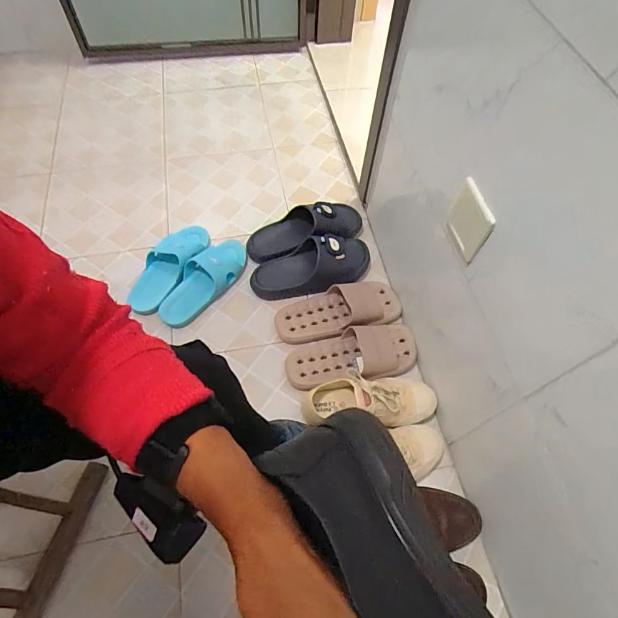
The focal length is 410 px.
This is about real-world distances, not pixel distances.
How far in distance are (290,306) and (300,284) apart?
5.6cm

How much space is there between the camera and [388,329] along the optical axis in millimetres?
856

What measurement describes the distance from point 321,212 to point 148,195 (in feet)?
1.760

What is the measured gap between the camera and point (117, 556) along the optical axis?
68.6cm

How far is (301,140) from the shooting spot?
1.228 meters

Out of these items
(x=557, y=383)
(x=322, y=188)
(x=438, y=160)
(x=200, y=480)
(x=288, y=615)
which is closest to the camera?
(x=288, y=615)

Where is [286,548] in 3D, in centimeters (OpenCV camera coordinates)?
(-1.3, 13.8, 23.6)

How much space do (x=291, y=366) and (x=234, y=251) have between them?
32.2cm

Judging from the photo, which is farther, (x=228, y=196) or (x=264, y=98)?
(x=264, y=98)

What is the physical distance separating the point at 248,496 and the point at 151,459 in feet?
0.241

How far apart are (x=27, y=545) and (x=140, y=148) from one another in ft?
3.443

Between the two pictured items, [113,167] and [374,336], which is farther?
[113,167]

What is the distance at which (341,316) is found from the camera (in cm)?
89.4

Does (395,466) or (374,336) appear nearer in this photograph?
(395,466)

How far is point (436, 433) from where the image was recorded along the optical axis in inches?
29.76

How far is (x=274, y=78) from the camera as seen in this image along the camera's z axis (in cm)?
141.3

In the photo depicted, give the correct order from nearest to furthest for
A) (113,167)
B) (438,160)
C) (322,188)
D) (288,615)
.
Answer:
(288,615) < (438,160) < (322,188) < (113,167)

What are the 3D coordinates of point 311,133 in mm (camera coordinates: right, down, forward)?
(6, -531, 1228)

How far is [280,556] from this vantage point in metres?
0.231

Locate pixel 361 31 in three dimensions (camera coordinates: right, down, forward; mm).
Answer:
(189, -1006, 1473)

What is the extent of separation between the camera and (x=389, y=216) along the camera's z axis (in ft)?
3.415

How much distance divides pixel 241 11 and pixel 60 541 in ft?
5.086

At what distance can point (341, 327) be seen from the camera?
86.8 centimetres
